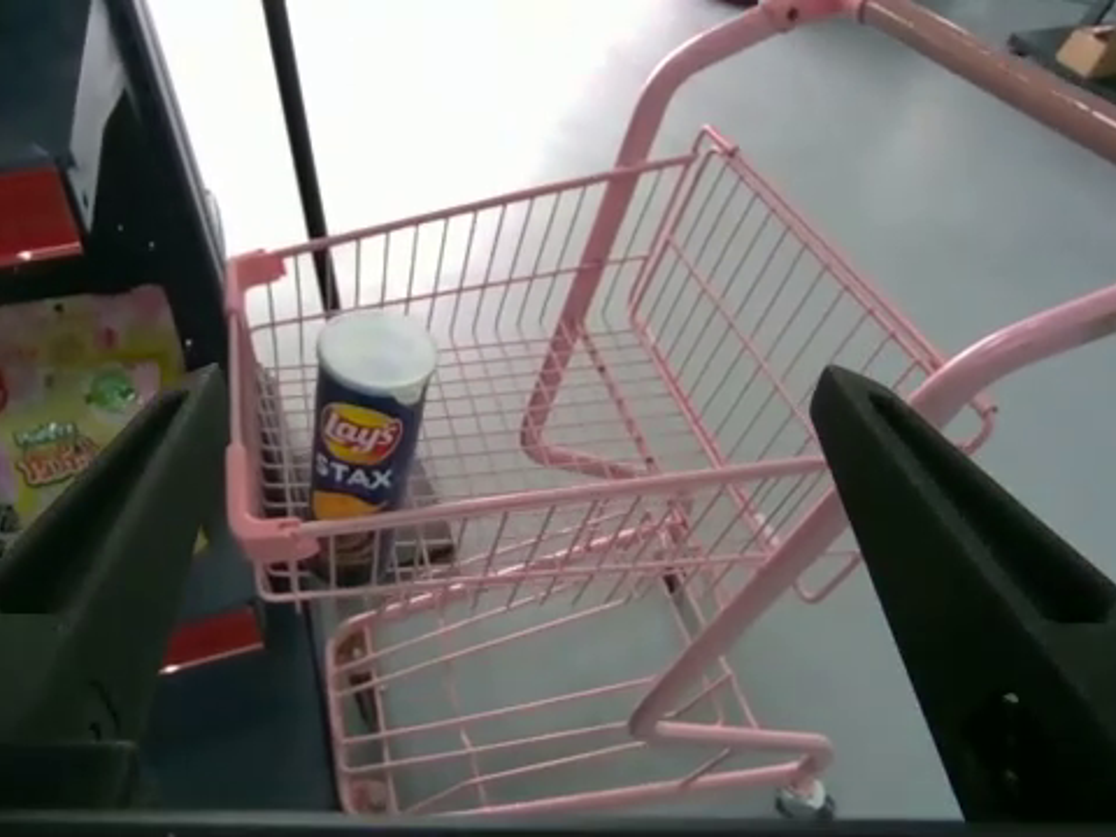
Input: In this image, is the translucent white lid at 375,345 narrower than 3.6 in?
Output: yes
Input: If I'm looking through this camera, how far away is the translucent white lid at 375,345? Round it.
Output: about 43 cm
